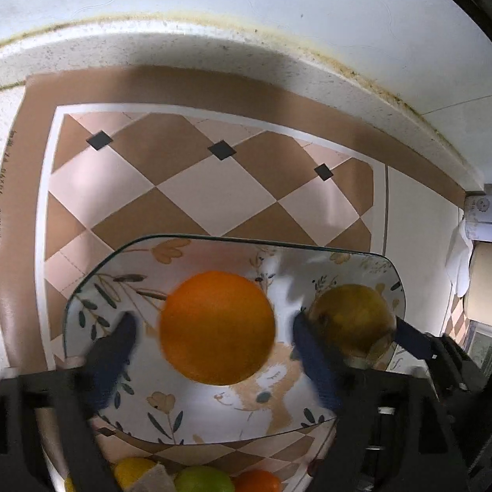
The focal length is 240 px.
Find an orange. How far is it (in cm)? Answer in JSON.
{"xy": [217, 327], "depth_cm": 10.4}
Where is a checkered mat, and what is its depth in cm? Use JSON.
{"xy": [172, 190], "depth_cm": 15.0}
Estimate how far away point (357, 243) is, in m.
0.18
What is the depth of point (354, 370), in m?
0.07
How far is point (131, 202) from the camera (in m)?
0.14
